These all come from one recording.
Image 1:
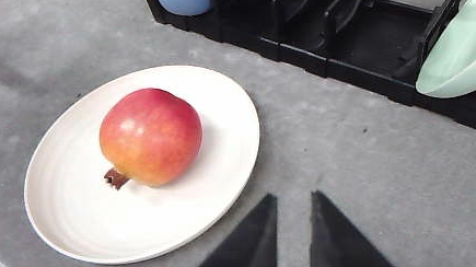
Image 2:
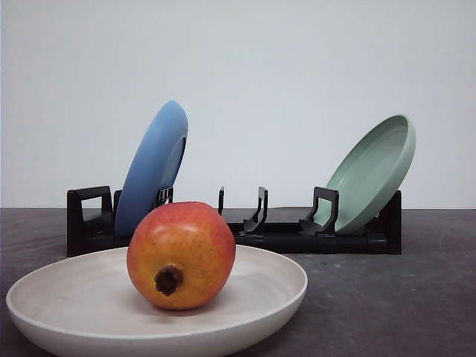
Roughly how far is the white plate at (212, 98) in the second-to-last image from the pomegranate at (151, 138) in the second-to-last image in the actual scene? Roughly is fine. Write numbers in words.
Four inches
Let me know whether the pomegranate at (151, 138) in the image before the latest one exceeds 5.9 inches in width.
No
